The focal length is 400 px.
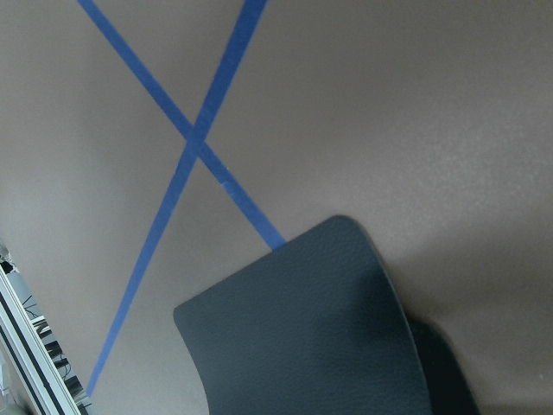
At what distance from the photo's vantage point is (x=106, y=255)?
1.021 ft

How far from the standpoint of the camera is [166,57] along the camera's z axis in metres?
0.20

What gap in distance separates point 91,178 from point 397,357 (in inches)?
9.51

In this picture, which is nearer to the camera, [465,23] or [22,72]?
[465,23]

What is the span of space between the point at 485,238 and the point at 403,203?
0.088 ft

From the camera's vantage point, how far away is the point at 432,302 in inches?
5.43

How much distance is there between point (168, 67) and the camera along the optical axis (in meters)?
0.20

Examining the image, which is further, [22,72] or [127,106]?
[22,72]

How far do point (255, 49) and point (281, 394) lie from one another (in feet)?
0.55

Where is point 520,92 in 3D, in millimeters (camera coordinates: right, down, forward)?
(64, -30, 104)

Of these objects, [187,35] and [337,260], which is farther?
[187,35]

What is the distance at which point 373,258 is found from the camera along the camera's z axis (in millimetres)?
147

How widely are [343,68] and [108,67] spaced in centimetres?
16.0

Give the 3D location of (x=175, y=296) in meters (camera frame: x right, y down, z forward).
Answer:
(-0.065, 0.059, 0.258)

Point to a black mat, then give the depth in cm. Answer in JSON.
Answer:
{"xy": [311, 328], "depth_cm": 17.9}

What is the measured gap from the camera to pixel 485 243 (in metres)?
0.12

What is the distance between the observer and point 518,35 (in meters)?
0.10

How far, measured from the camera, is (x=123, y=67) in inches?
8.81
